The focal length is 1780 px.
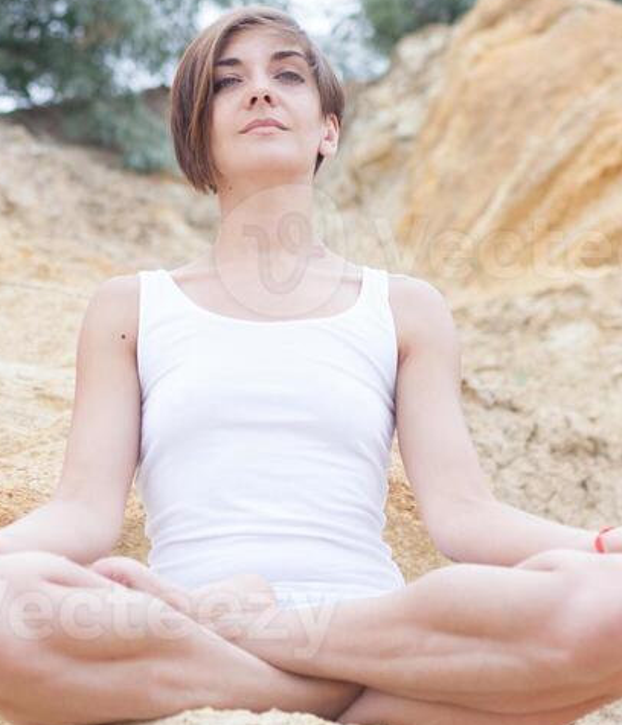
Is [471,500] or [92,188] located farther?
[92,188]

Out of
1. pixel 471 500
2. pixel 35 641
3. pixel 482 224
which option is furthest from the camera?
pixel 482 224

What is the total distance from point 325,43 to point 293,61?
6.54 metres

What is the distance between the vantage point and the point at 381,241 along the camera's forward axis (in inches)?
309

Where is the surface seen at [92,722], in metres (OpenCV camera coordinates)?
(-0.29, 0.47, 2.37)

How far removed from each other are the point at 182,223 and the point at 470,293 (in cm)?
167

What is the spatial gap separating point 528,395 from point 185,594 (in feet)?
10.8

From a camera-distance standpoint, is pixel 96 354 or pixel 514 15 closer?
pixel 96 354

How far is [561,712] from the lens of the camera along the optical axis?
7.91 ft

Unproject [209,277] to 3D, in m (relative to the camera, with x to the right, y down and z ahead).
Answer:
(-0.17, -0.14, 3.03)

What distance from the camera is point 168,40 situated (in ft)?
28.1

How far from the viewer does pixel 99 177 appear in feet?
26.7

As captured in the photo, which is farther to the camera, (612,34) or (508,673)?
(612,34)

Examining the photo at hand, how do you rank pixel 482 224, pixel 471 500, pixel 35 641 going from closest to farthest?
pixel 35 641
pixel 471 500
pixel 482 224

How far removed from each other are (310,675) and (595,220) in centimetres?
462

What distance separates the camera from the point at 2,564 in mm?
2316

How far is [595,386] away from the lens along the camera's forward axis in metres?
5.77

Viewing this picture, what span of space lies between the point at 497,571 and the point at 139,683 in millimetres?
491

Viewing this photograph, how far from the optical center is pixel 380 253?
7768 mm

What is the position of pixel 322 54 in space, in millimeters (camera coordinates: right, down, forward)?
(20, -545, 3127)

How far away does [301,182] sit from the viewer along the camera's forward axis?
305 centimetres

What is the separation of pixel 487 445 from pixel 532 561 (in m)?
2.42

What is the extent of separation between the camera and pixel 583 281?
641cm
